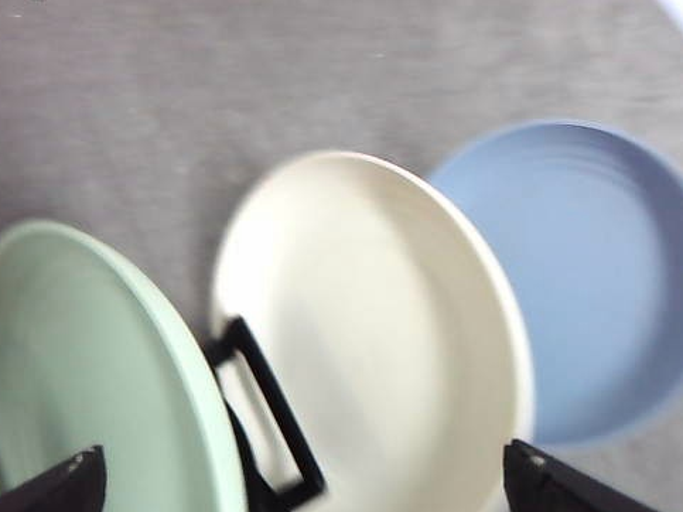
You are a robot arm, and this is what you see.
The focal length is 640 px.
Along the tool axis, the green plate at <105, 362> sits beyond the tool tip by 14.1 cm.
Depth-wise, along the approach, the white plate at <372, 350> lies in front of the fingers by 20.4 cm.
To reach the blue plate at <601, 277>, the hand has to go right.
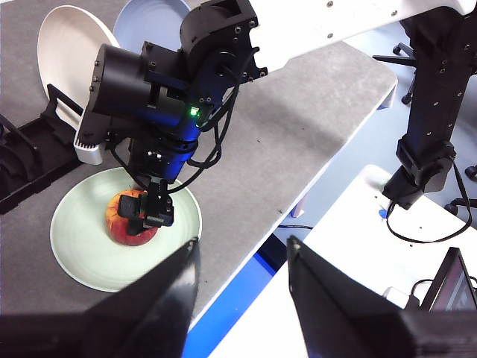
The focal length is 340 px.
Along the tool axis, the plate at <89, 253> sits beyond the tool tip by 29.4 cm.
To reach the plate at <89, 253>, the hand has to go left.
